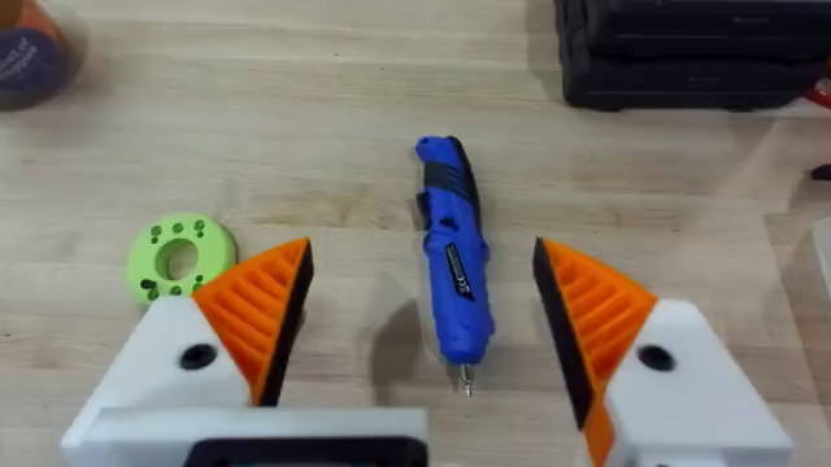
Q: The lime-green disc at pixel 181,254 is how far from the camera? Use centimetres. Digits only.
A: 43.2
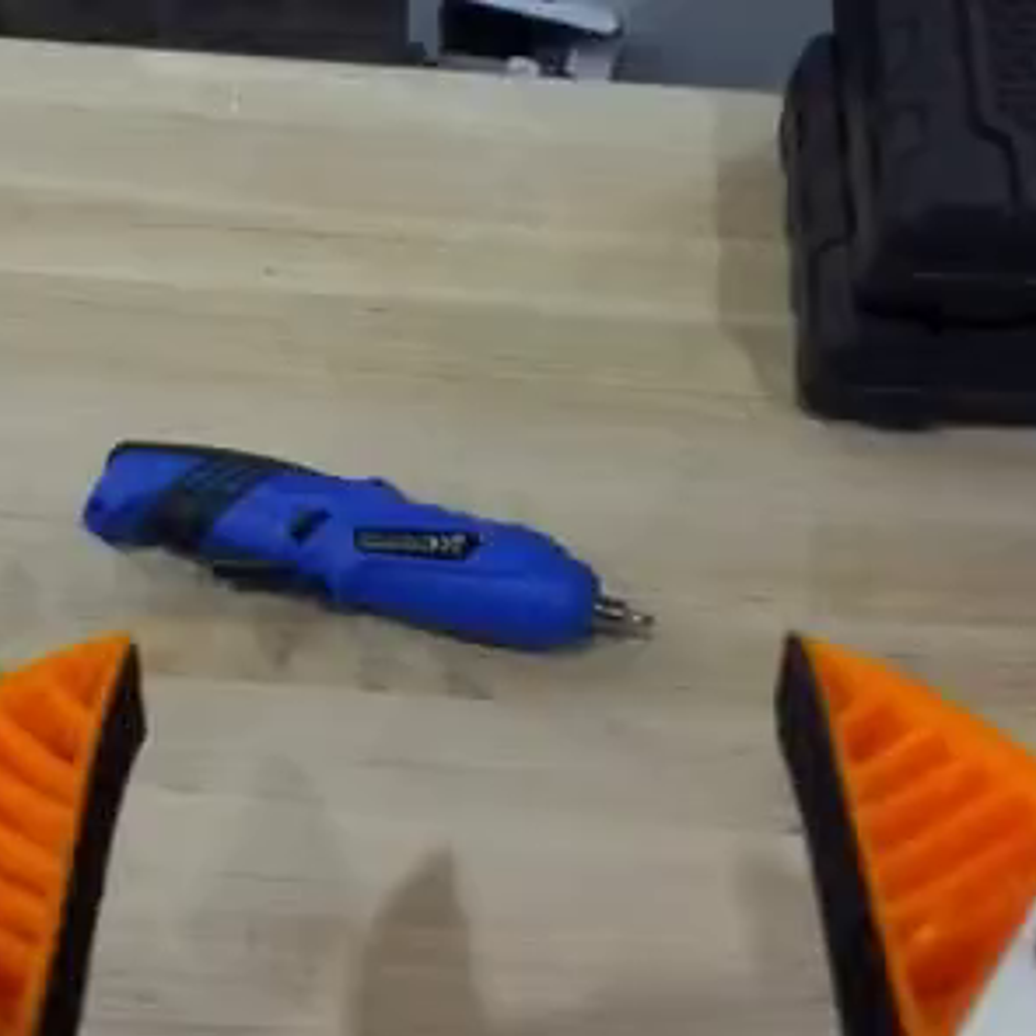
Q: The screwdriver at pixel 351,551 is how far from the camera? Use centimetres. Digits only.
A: 48.7
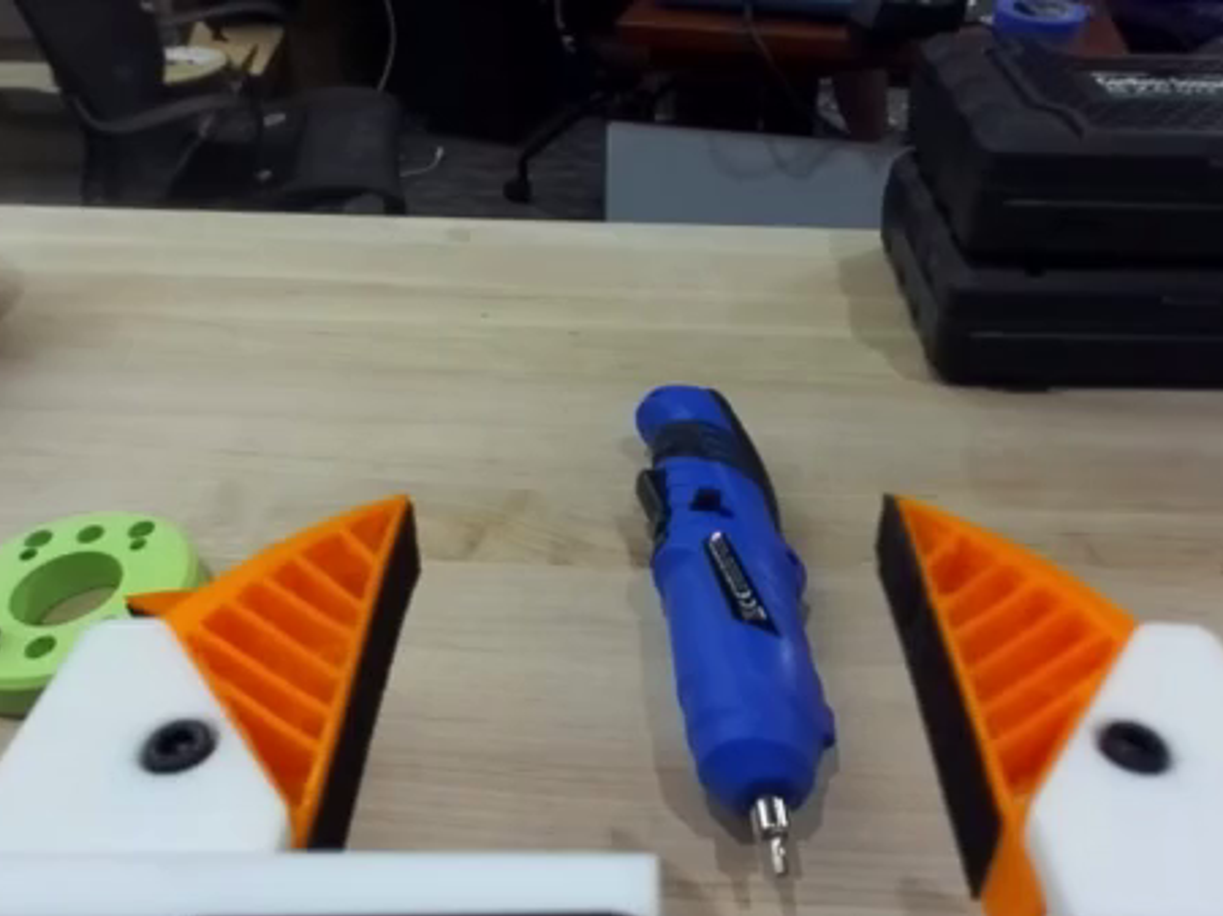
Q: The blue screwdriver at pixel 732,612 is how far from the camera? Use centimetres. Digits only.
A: 32.6
